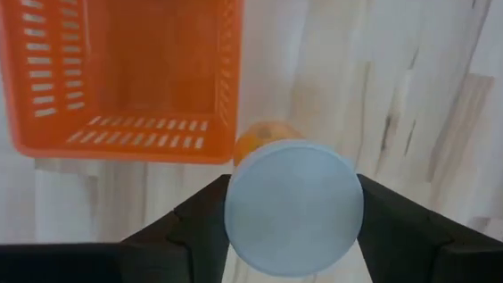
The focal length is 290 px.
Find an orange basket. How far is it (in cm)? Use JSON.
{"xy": [119, 41], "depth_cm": 19.0}
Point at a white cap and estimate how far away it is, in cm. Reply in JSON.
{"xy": [295, 199], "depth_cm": 8.8}
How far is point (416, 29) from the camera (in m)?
0.206
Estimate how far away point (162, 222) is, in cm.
6.8
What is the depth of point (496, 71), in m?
0.219
